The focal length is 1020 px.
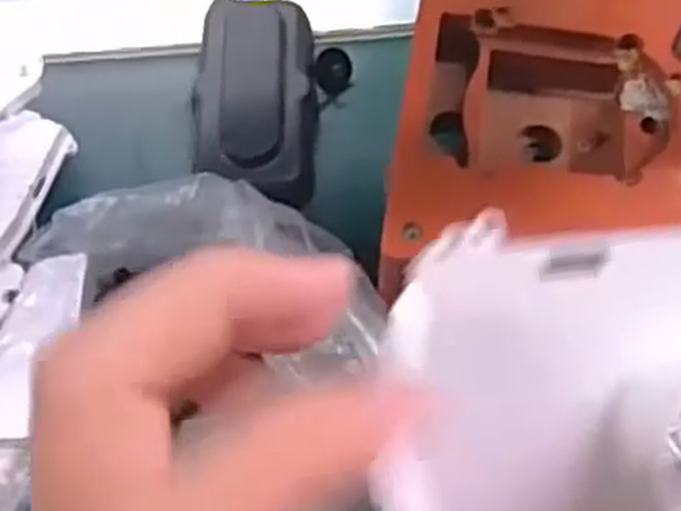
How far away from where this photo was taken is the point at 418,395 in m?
0.18

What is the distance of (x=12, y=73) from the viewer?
16.50 inches

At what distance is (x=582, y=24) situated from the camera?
0.39 meters

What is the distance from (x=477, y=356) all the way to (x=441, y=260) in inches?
0.72

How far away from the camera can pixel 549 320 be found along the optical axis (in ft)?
0.60

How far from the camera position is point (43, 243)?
0.39m

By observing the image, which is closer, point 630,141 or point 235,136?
point 630,141

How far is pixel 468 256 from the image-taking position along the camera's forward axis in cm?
18.3

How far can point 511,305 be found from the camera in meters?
0.18

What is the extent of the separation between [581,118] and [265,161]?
0.421ft

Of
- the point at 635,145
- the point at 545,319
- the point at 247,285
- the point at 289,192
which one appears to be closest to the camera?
the point at 247,285

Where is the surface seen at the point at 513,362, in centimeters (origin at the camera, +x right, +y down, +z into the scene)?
(3.1, 1.9, 18.4)

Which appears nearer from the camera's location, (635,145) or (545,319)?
(545,319)

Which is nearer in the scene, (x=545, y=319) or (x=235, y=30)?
(x=545, y=319)

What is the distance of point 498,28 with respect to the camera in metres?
0.39

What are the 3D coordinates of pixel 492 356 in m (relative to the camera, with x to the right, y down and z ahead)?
(0.027, 0.018, 0.184)

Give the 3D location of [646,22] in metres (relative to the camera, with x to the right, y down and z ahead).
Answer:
(0.119, -0.090, 0.389)

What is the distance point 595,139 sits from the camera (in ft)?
1.31

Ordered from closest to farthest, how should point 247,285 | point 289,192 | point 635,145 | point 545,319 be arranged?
1. point 247,285
2. point 545,319
3. point 635,145
4. point 289,192

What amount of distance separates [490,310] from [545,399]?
0.062 ft

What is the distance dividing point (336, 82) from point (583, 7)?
0.377 ft

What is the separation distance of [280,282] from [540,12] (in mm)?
267

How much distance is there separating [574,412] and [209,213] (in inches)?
8.24
